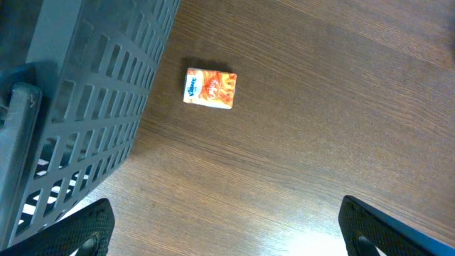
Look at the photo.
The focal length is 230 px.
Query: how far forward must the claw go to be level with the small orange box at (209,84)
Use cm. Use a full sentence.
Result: The fingertips would draw level with the small orange box at (209,84) after a forward move of 26.8 centimetres.
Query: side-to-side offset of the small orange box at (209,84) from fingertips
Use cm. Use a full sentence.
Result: I need to move sideways to line up with the small orange box at (209,84), and the move is 2.8 centimetres left.
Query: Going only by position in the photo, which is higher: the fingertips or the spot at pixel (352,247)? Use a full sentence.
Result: The fingertips are higher in the photo.
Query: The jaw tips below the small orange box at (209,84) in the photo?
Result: Yes.
